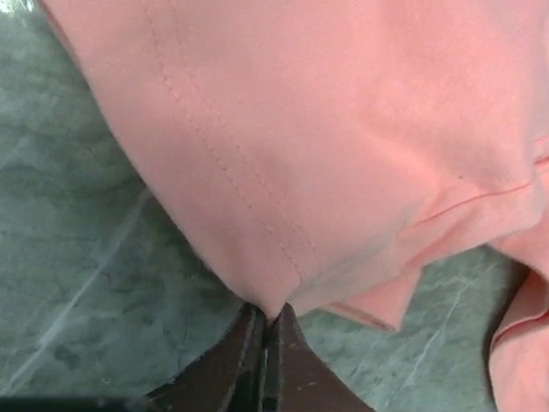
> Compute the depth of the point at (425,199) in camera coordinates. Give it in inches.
I'd estimate 6.1 in.
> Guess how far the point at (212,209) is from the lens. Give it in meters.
Somewhere near 0.143 m.
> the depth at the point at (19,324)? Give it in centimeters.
Around 14.0 cm.
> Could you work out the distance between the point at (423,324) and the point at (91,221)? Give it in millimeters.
roughly 136 mm
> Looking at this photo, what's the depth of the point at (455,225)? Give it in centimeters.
I'd say 16.1 cm.
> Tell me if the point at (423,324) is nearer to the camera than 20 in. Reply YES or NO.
YES.
